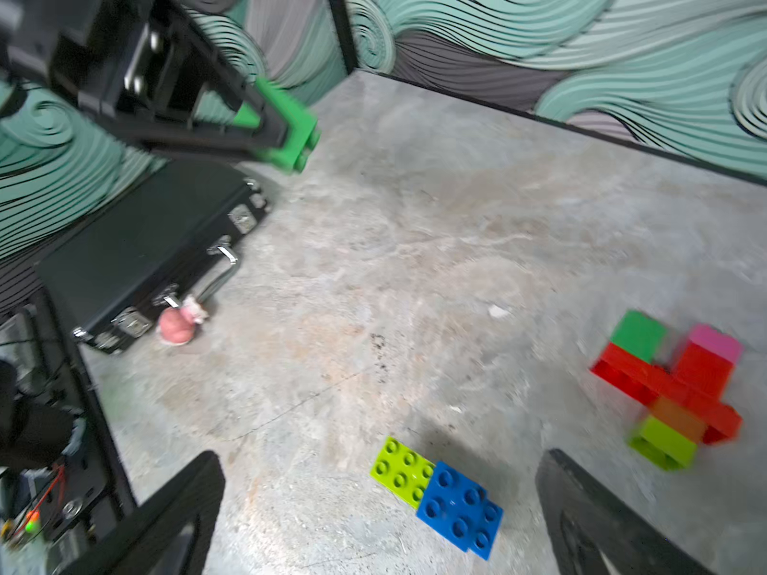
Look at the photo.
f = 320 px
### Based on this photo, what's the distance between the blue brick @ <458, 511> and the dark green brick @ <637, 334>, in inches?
9

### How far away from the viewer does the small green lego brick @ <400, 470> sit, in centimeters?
25

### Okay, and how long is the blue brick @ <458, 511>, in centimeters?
5

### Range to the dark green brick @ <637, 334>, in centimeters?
30

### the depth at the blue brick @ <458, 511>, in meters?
0.19

